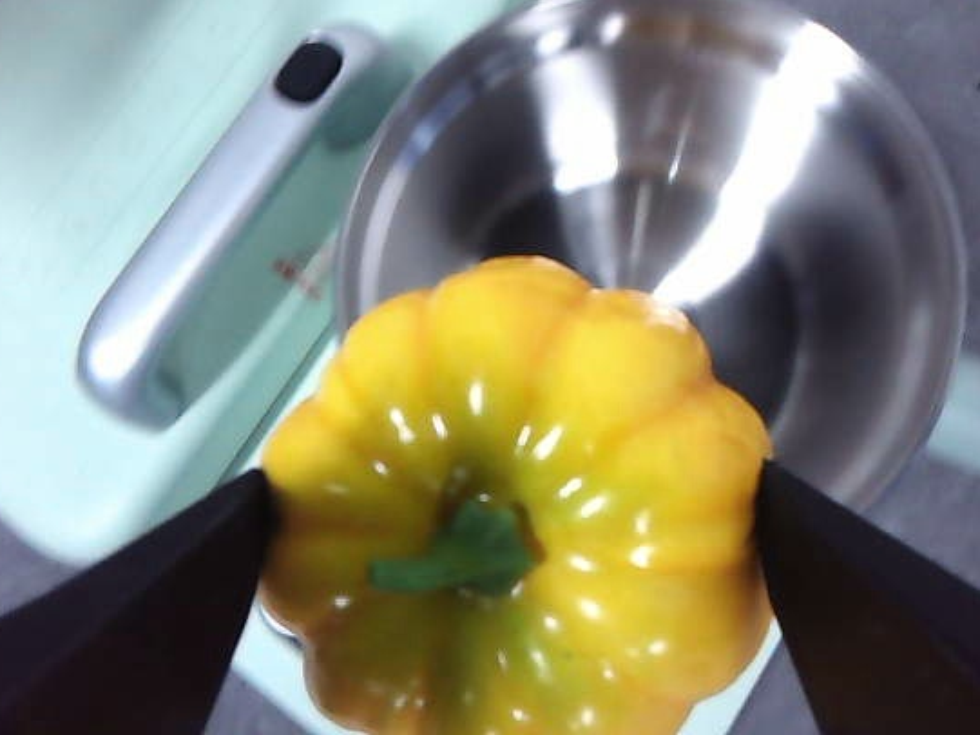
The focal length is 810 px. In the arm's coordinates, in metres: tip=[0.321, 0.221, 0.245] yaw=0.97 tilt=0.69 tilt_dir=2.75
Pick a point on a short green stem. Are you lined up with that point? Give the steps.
Short green stem: at (480, 553)
Where the gripper would land if lowered vertically: (515, 493)
Offset right in the picture ≈ -0.002 m
Offset up in the picture ≈ -0.008 m
Picture right, in the arm's axes = (cos(yaw), sin(yaw)) = (cos(0.97), sin(0.97)) = (0.565, 0.825)
Picture up, in the arm's axes = (-sin(yaw), cos(yaw)) = (-0.825, 0.565)
Move = offset right · picture right + offset up · picture up = -0.002 · (0.565, 0.825) + (-0.008) · (-0.825, 0.565) = (0.005, -0.006) m
Goal = tip + move = (0.321, 0.221) + (0.005, -0.006) = (0.326, 0.215) m
Length of the move = √(0.005² + (-0.006)²) = 0.008 m
Lined up (within 0.02 m)? 0.008 < 0.02, so yes
